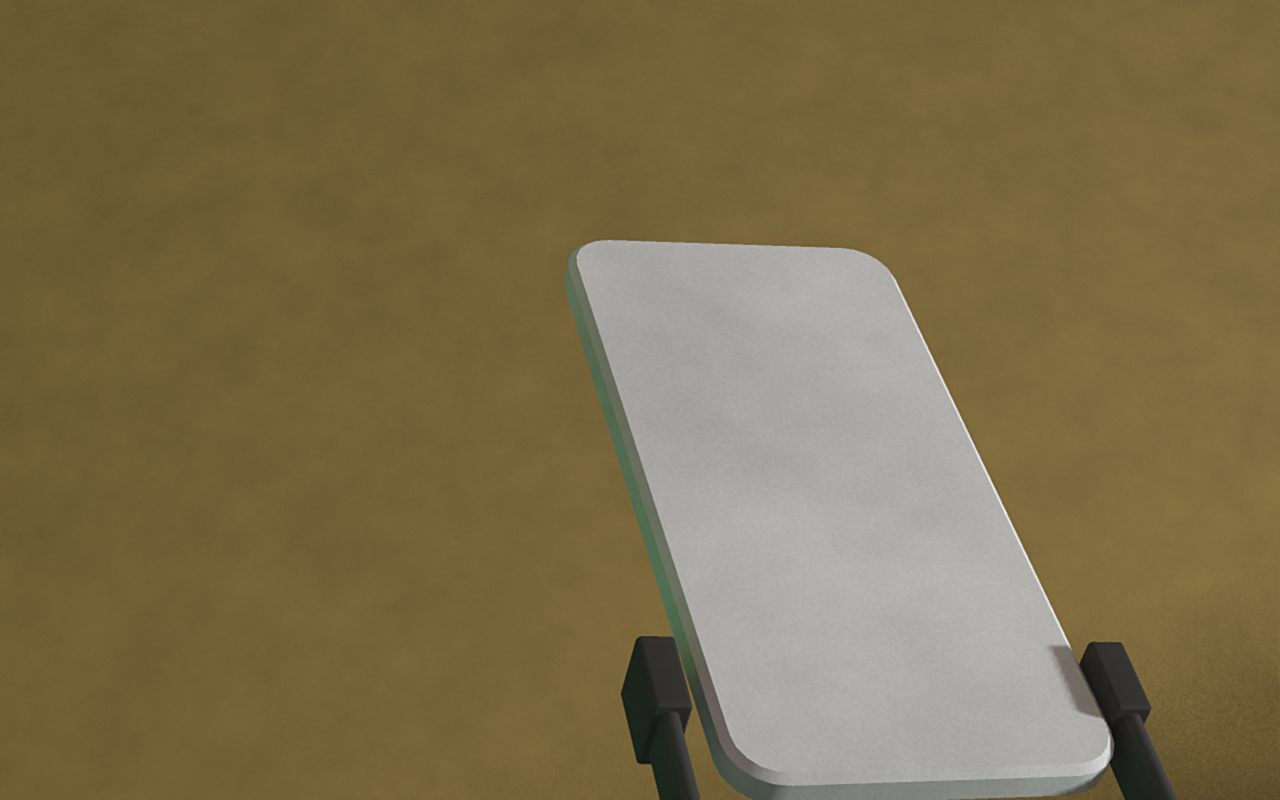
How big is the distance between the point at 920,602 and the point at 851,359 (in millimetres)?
71

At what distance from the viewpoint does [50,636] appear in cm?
171.0

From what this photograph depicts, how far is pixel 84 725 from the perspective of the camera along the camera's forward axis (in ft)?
5.46

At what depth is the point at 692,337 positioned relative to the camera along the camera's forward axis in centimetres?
49.8

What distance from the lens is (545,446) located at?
1.80 metres

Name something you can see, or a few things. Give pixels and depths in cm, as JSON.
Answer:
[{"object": "phone", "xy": [826, 531], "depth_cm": 45.9}]

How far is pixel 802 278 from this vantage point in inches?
20.55

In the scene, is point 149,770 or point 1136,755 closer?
point 1136,755

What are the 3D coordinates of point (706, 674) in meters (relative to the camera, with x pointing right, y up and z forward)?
(0.011, -0.047, 0.424)

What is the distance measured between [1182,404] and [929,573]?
4.612 feet

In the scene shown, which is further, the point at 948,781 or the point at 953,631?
the point at 953,631

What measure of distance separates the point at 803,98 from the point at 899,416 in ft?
5.09

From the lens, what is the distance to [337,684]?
168.2 centimetres

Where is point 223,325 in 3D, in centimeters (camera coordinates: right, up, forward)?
(-31.9, 5.7, 188.1)

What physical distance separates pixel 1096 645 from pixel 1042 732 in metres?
0.02

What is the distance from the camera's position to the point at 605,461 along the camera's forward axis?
1.79 m

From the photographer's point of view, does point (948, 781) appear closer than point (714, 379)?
Yes

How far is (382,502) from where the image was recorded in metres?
1.78
